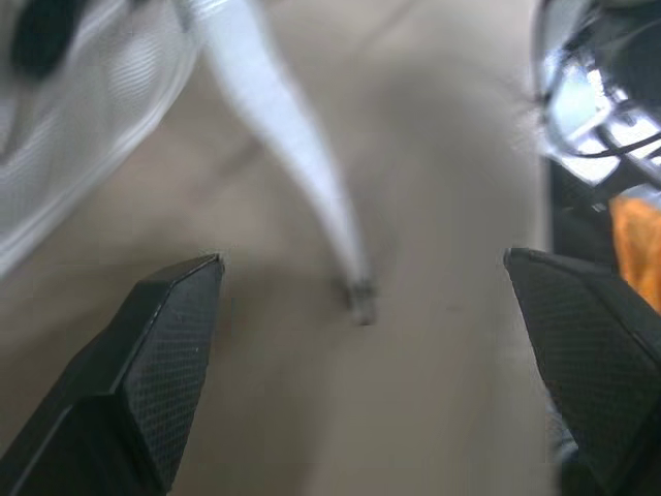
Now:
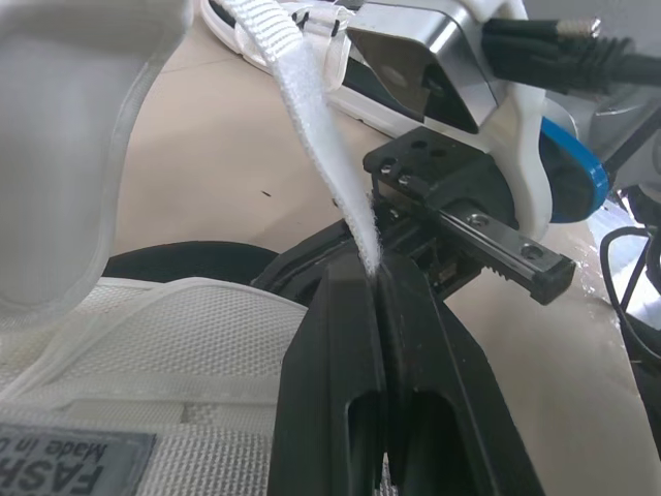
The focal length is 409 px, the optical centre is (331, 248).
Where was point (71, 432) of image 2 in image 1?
out of view
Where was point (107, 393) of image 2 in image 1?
out of view
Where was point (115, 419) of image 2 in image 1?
out of view
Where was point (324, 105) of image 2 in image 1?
moved
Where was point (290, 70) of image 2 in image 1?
moved
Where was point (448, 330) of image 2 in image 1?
on the gripper
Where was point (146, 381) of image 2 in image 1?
out of view
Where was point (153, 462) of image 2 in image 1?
out of view
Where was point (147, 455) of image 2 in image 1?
out of view
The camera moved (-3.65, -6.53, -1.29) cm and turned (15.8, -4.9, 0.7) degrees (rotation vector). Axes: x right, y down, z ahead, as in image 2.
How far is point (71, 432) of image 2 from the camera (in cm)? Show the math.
In image 1: out of view, so can't triangulate
Estimated depth ≈ 8.4 cm
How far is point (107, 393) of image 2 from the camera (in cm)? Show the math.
In image 1: out of view, so can't triangulate
Estimated depth ≈ 9.2 cm
